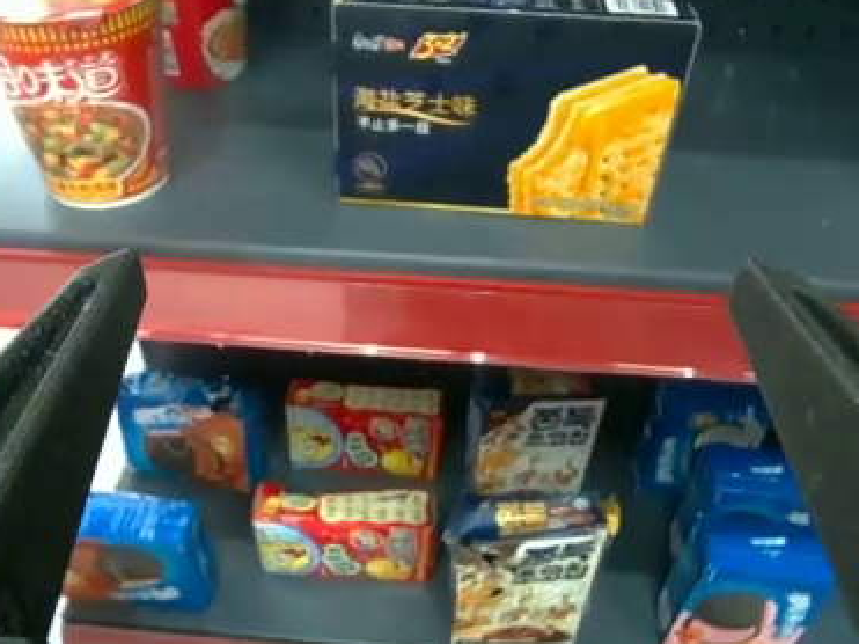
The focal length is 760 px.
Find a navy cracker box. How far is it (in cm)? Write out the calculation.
Pixel: (508, 84)
Edge pixels: (337, 87), (674, 113)
Size in pixels = √((674 - 337)² + (113 - 87)²) = 338 px
Physical size ≈ 15.1 cm
Distance from the camera = focal length × physical size / size in pixels = 760 × 15.1 / 338 = 34.0 cm
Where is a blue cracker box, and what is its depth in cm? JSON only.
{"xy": [142, 547], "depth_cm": 59.3}
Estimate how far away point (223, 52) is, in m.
0.473
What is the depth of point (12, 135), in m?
0.437
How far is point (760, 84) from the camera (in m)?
0.509
